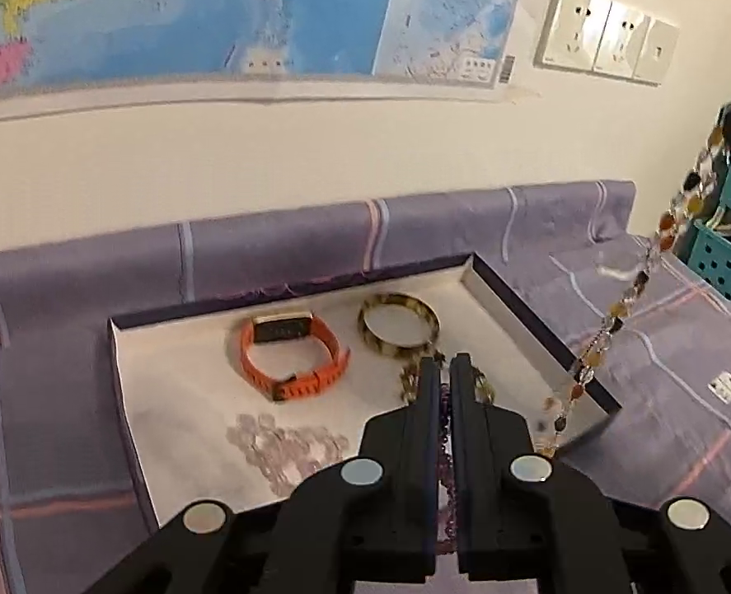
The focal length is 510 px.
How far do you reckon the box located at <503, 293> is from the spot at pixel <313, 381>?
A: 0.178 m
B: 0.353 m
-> A: 0.178 m
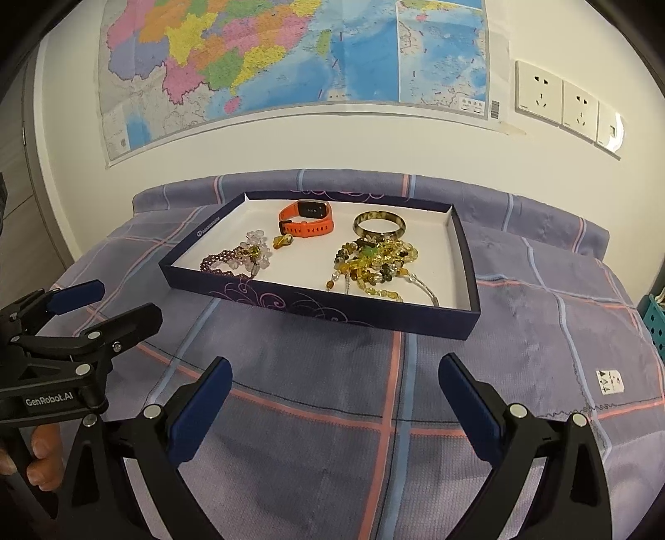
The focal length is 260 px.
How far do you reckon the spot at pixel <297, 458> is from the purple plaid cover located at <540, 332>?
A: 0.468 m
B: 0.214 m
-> B: 0.214 m
